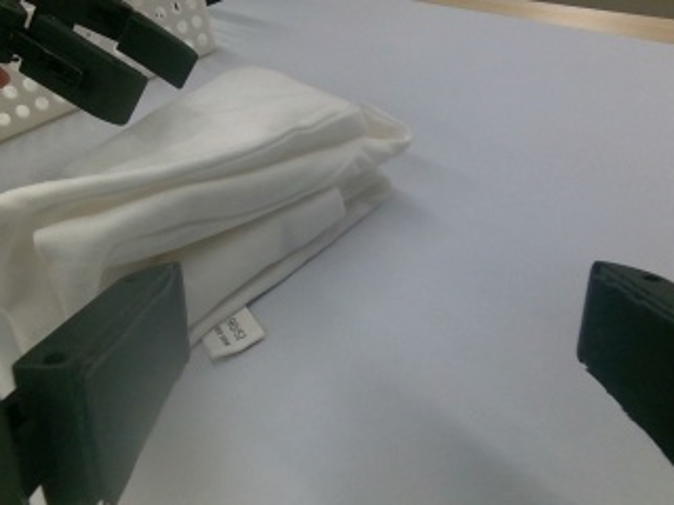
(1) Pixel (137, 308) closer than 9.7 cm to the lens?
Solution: Yes
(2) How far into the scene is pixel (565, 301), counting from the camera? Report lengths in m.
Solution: 0.173 m
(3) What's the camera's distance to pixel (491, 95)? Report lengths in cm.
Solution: 28.7 cm
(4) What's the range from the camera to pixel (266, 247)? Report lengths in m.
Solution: 0.193 m
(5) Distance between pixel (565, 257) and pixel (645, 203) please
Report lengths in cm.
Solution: 5.2 cm
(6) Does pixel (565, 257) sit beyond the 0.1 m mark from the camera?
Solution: Yes
